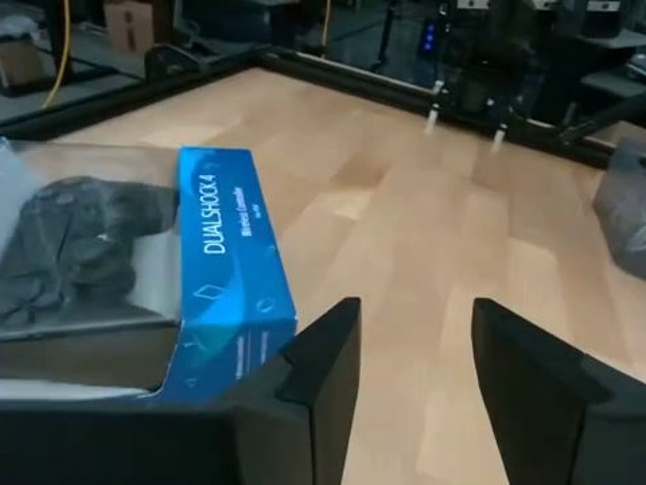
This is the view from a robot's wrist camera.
Estimate how far the blue controller box @ <152, 325> sits to the left or right of the gripper tips. Roughly is fine.
left by 0.10 m
How deep is the blue controller box @ <152, 325> relative to the fingertips, in the gripper's pointing direction? Roughly is fine.
0.06 m
Looking at the wrist camera feed, what's the up/down separation between the blue controller box @ <152, 325> and the gripper's pointing line? Roughly is fine.
down by 0.04 m
